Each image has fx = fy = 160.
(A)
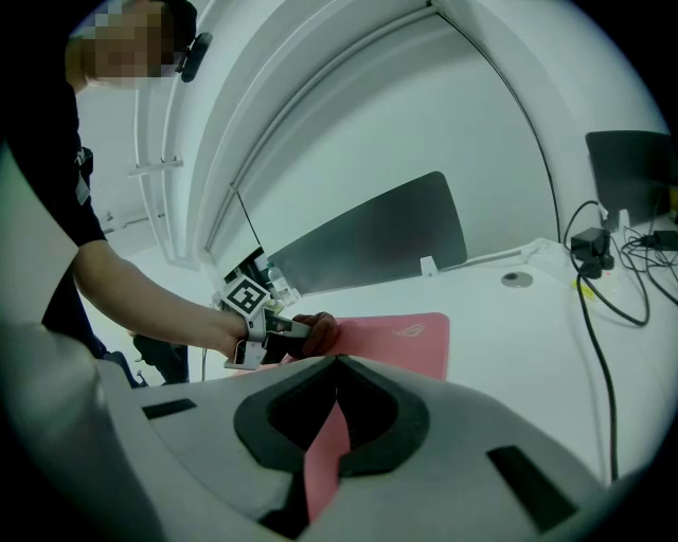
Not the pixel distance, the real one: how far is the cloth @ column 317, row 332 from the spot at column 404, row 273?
0.297 meters
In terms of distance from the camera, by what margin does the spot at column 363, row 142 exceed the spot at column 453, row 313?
0.321 meters
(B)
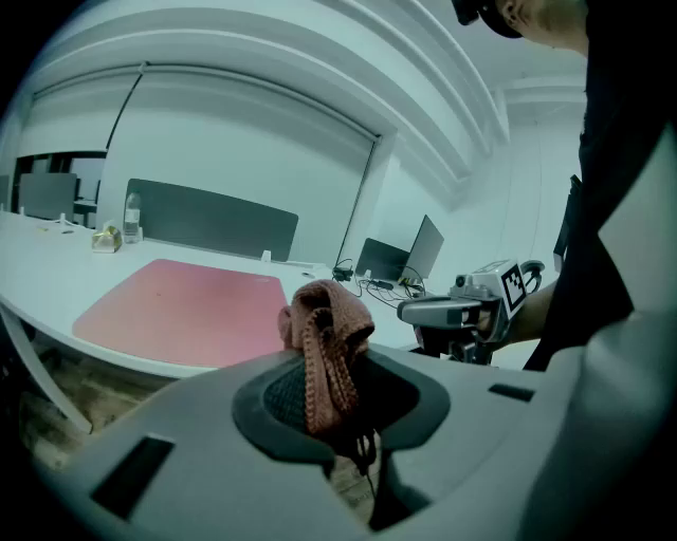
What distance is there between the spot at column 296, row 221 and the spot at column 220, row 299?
0.493 meters
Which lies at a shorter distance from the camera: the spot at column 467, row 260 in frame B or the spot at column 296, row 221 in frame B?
The spot at column 296, row 221 in frame B
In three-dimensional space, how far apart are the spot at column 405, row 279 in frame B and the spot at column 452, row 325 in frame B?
1.027 meters
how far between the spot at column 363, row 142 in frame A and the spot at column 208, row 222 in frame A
2.013 meters
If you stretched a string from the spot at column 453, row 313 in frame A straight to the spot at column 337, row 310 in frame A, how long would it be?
0.307 meters
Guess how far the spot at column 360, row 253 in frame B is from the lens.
1.029 meters
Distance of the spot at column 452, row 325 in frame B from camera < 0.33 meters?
Yes
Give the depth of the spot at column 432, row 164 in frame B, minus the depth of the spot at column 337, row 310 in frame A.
0.662 meters
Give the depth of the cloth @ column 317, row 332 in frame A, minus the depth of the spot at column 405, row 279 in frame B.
-0.809 meters
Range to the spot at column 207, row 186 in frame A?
1.090 meters
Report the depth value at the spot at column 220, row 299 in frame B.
0.336 meters
